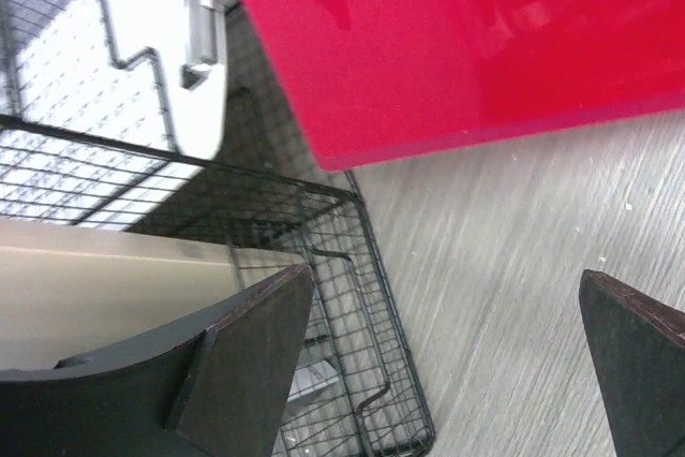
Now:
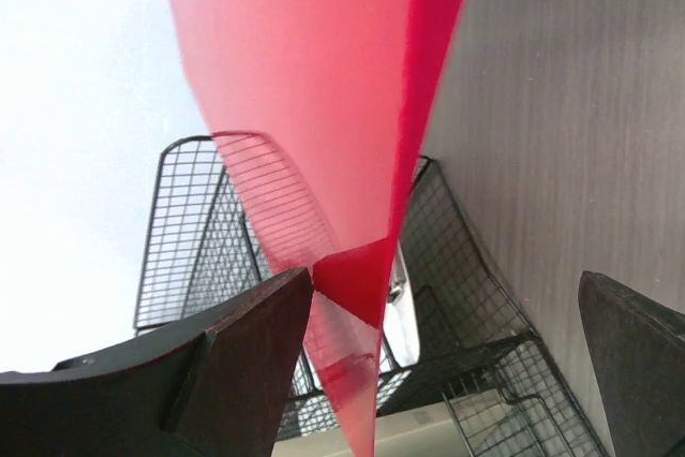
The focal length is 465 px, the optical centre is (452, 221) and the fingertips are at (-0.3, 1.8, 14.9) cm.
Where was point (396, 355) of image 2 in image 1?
[178, 139]
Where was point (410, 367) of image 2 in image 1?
[197, 161]
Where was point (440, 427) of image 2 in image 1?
[214, 267]
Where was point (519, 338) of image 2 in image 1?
[341, 194]
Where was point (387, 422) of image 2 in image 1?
[141, 241]
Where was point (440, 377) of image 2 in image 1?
[229, 208]
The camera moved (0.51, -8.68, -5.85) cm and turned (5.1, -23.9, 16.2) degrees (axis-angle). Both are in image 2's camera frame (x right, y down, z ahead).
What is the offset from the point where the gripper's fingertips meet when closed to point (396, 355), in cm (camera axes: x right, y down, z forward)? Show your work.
Same point in image 1: (178, 139)
Lens distortion: small
With the camera's turn undone = (178, 139) rotated by (-5.1, 23.9, -16.2) degrees = (392, 233)
Shift in y = 233 - 355 = -122 px
Pixels from centre = 233 - 221 = 12 px
Depth = (focal length * move down - pixels from centre * move ahead) / shift = (465 * (-8.68) - 12 * (-5.85)) / (-122) = (-4036.2 - (-70.2)) / (-122) = -3966 / (-122) = 32.5 cm
Right of the camera = (x - centre x) * depth / focal length = (396 - 452) * 32.5 / 465 = -3.9 cm
Down from the camera = (y - centre y) * depth / focal length = (355 - 221) * 32.5 / 465 = 9.4 cm
Offset = (right, down, depth) - fingertips = (-3.9, 9.4, 32.5) - (-0.3, 1.8, 14.9) = (-3.6, 7.6, 17.6) cm
Between the fingers? no
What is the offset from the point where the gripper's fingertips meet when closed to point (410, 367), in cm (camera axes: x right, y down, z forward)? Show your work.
Same point in image 1: (197, 161)
Lens distortion: small
With the camera's turn undone = (197, 161) rotated by (-5.1, 23.9, -16.2) degrees = (411, 246)
Shift in y = 246 - 367 = -121 px
Pixels from centre = 246 - 221 = 25 px
Depth = (focal length * move down - pixels from centre * move ahead) / shift = (465 * (-8.68) - 25 * (-5.85)) / (-121) = (-4036.2 - (-146.25)) / (-121) = -3889.95 / (-121) = 32.1 cm
Right of the camera = (x - centre x) * depth / focal length = (410 - 452) * 32.1 / 465 = -2.9 cm
Down from the camera = (y - centre y) * depth / focal length = (367 - 221) * 32.1 / 465 = 10.1 cm
Offset = (right, down, depth) - fingertips = (-2.9, 10.1, 32.1) - (-0.3, 1.8, 14.9) = (-2.6, 8.3, 17.2) cm
Between the fingers? no
